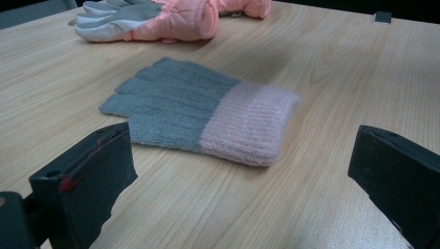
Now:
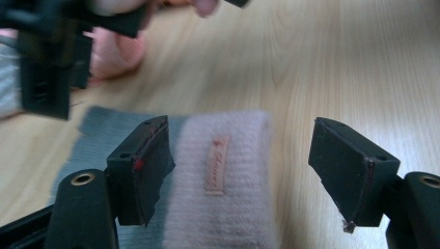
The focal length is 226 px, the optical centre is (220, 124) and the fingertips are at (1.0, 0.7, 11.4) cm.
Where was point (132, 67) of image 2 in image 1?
[205, 39]
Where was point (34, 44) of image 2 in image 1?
out of view
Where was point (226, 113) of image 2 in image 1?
[267, 85]
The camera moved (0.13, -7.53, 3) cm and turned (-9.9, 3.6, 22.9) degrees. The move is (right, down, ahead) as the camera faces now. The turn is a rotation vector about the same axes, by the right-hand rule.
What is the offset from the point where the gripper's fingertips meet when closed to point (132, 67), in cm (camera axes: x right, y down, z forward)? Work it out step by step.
Same point in image 1: (205, 39)
Lens distortion: small
With the camera's turn undone = (205, 39) rotated by (9.9, -3.6, -22.9) degrees = (146, 8)
Shift in y = 8 − 67 = -59 px
Pixels from centre = 8 − 124 = -116 px
Depth = (focal length × move down − pixels from centre × move ahead) / shift = (226 × (-7.53) − (-116) × 3) / (-59) = (-1701.78 − (-348)) / (-59) = -1353.78 / (-59) = 22.9 cm
Right of the camera = (x − centre x) × depth / focal length = (132 − 220) × 22.9 / 226 = -8.9 cm
Down from the camera = (y − centre y) × depth / focal length = (67 − 124) × 22.9 / 226 = -5.8 cm
Offset = (right, down, depth) − fingertips = (-8.9, -5.8, 22.9) − (1.0, 0.7, 11.4) = (-9.9, -6.5, 11.5) cm
Between the fingers? no
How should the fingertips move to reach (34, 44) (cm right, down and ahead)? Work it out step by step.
Same point in image 1: out of view, so can't triangulate
Estimated depth ≈ 10.3 cm
Right of the camera = (x − centre x) × depth / focal length = (34 − 220) × 10.3 / 226 = -8.5 cm
Down from the camera = (y − centre y) × depth / focal length = (44 − 124) × 10.3 / 226 = -3.6 cm
Offset = (right, down, depth) − fingertips = (-8.5, -3.6, 10.3) − (1.0, 0.7, 11.4) = (-9.5, -4.3, -1.1) cm
Between the fingers? no
